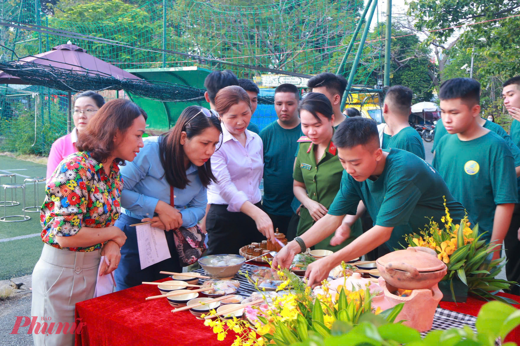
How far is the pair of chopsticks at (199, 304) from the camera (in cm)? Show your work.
Edges: (171, 311), (233, 295)
Real span ~ 24.5 cm
Span in the image = sqrt((233 - 171)**2 + (311 - 295)**2) = 64 px
Focal length ~ 390 px
Distance from the camera = focal length * real span / span in the image = 390 * 24.5 / 64 = 149.3 cm
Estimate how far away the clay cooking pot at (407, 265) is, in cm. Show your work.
Edges: (378, 270), (446, 265)
Real span ~ 21.4 cm
Span in the image = sqrt((446 - 378)**2 + (270 - 265)**2) = 68 px
Distance from the camera = focal length * real span / span in the image = 390 * 21.4 / 68 = 122.7 cm
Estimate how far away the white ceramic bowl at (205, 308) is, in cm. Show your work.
Edges: (186, 304), (220, 304)
Real span ~ 12.7 cm
Span in the image = 220 - 186 = 34 px
Distance from the camera = focal length * real span / span in the image = 390 * 12.7 / 34 = 145.7 cm
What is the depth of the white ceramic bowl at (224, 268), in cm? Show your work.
Edges: (197, 261), (245, 260)
Real span ~ 22.1 cm
Span in the image = sqrt((245 - 197)**2 + (261 - 260)**2) = 48 px
Distance from the camera = focal length * real span / span in the image = 390 * 22.1 / 48 = 179.6 cm
